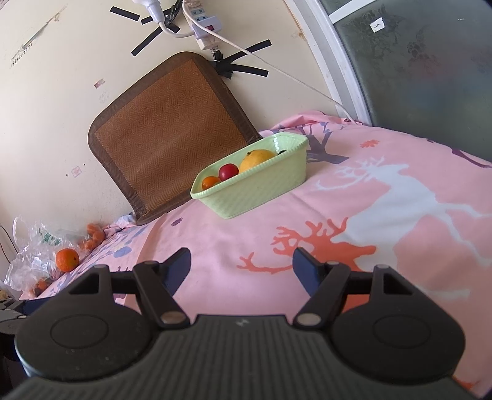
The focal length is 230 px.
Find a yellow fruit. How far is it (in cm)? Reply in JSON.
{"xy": [257, 154], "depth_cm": 30.0}
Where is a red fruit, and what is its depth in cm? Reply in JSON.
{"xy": [229, 170], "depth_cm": 32.3}
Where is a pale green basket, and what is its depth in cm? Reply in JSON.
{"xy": [255, 186], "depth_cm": 28.3}
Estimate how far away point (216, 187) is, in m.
0.271
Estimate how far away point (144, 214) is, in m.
0.580
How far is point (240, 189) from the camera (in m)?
0.281
